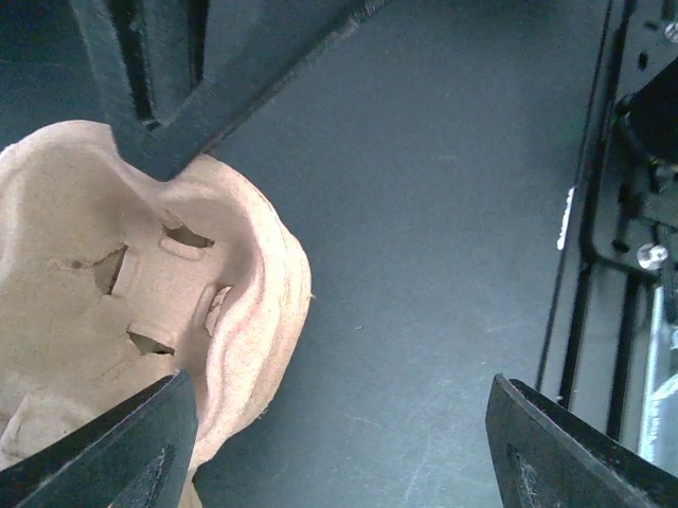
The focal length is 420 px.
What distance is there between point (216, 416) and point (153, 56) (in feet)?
0.295

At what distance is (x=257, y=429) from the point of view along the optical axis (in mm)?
209

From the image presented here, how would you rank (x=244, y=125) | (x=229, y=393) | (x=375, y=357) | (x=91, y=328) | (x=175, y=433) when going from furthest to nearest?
(x=244, y=125) > (x=375, y=357) > (x=91, y=328) > (x=229, y=393) > (x=175, y=433)

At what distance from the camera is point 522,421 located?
0.077 meters

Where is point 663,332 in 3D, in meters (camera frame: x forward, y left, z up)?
(0.239, -0.188, -0.044)

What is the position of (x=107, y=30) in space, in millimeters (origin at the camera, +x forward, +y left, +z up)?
(82, 47, 45)

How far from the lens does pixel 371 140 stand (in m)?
0.264

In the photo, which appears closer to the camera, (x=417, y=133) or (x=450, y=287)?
(x=450, y=287)

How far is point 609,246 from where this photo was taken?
0.244 meters

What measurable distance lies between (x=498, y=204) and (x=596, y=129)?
9.7cm

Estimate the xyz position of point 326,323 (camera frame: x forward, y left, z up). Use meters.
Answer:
(0.228, 0.008, -0.036)

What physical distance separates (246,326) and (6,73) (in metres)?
0.269

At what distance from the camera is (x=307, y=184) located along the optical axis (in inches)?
9.90

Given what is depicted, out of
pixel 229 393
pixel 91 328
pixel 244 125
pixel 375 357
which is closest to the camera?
pixel 229 393

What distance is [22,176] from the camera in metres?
0.126

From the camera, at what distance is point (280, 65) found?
0.076 metres

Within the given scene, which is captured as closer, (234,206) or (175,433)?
(175,433)

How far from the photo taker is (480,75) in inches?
11.26

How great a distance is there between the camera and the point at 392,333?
22.9 cm

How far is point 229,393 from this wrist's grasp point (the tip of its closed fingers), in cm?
3.6

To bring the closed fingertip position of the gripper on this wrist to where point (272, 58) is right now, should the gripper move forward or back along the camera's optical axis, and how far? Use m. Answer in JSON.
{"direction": "back", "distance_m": 0.020}

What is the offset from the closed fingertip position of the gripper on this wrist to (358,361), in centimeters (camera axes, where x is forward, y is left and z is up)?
(12.7, -0.9, -2.3)

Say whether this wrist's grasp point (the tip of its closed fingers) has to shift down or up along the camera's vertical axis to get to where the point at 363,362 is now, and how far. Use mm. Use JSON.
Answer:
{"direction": "down", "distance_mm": 24}

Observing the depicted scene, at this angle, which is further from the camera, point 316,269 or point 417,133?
point 417,133

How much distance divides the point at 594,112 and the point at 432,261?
16.5 centimetres

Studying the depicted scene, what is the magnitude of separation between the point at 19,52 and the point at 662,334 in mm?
432

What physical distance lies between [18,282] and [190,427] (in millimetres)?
88
